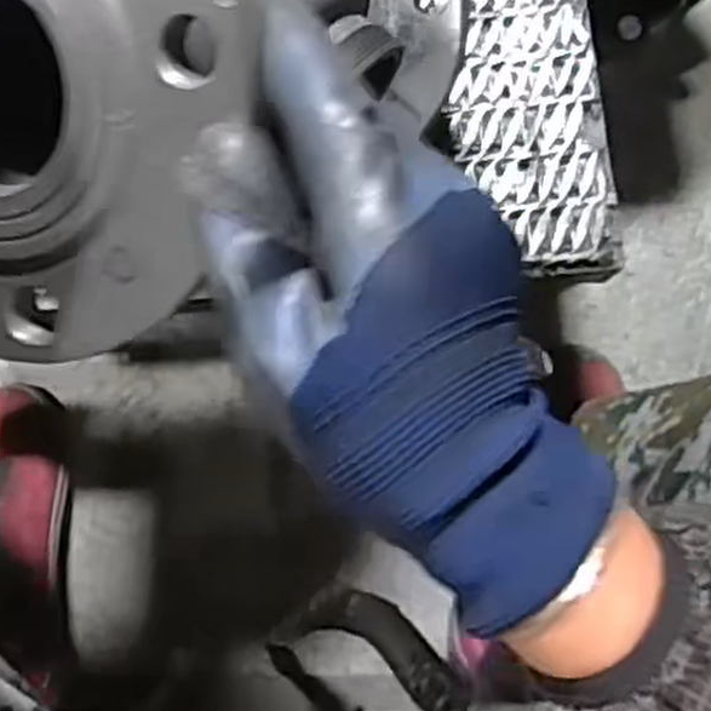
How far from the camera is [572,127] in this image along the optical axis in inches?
21.87

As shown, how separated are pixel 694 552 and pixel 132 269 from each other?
0.589 feet

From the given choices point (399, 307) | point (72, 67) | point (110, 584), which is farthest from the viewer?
point (110, 584)

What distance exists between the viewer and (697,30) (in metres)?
0.771

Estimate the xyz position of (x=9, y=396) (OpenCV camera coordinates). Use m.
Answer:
(-0.257, 0.029, 0.708)

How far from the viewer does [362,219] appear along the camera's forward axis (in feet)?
0.762

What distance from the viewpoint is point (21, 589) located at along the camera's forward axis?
0.607 metres

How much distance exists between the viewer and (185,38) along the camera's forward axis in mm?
243

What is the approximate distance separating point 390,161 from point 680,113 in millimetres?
618

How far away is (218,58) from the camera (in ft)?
0.796

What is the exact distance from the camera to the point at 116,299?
28.3 centimetres

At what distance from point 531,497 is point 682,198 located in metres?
0.581

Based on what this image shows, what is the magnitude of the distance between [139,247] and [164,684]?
20.56 inches

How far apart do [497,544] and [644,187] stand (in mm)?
556

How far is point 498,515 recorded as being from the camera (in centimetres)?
26.0

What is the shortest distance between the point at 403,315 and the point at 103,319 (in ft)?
0.340

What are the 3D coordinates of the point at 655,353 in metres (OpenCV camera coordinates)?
(0.234, -0.005, 0.771)

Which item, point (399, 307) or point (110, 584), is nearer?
point (399, 307)

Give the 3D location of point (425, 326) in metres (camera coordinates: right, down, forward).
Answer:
(0.017, -0.008, 0.234)

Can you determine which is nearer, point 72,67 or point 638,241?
point 72,67

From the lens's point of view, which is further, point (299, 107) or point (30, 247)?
point (30, 247)

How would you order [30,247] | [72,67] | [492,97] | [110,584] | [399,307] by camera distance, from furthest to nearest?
[110,584] > [492,97] > [30,247] > [72,67] > [399,307]

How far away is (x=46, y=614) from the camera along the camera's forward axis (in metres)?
0.622
